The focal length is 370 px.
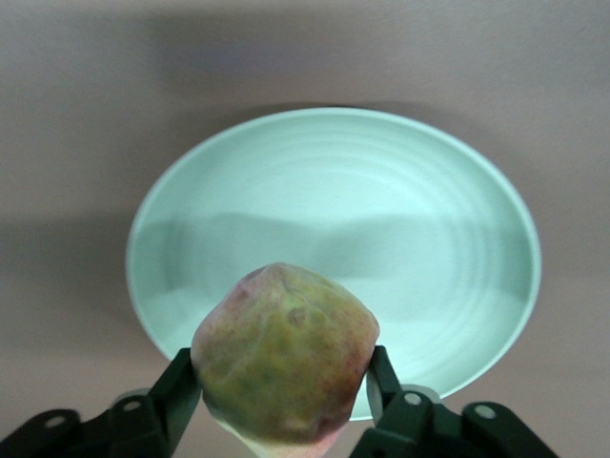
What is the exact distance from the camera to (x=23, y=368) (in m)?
0.295

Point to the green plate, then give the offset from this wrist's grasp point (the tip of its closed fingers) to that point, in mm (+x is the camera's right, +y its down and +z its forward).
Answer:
(457, 239), offset (93, -55, 37)

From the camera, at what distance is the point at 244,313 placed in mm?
138

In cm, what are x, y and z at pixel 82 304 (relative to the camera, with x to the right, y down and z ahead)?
(-15.6, 5.2, 25.4)

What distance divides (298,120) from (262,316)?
9.2cm

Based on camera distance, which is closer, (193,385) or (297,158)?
(193,385)

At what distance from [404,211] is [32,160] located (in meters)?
0.203

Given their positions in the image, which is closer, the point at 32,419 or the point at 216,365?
the point at 32,419

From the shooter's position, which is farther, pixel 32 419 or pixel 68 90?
pixel 68 90

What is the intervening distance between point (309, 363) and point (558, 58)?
6.55 inches

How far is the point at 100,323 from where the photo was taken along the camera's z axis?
264 millimetres

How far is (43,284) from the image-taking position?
0.246 meters

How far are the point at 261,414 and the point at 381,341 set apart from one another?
0.460ft

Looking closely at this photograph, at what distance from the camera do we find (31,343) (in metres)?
0.279

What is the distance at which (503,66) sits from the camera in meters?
0.163

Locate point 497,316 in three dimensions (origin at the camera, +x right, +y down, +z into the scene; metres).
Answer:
(0.112, 0.051, 0.217)

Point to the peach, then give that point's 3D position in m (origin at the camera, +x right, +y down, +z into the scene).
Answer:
(284,355), at (-0.008, 0.043, 0.126)

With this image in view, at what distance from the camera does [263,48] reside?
6.46 inches

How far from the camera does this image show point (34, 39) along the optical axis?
16.7cm
